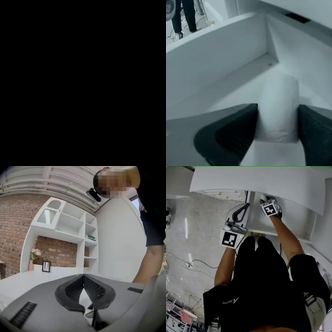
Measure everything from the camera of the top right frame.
**Question:** In this picture, how far from the camera is the spot at pixel 309,118, in mm?
**Answer:** 77 mm.

**Question:** How far back from the lens is the small white roll near 277,99, in mm?
**Answer:** 101 mm.

**Question:** distance the spot at pixel 292,114 and the spot at pixel 267,104
(in mm)
**Answer:** 25 mm.

**Question:** Let me know the depth of the spot at pixel 318,109. (in mm)
**Answer:** 80 mm.

**Question:** Any idea how far the spot at pixel 279,91 is from the small white roll near 277,99, in mm?
**Answer:** 8 mm.

**Question:** Work out how far the spot at pixel 318,109 is from the spot at pixel 309,118. (in mm)
**Answer:** 12 mm.

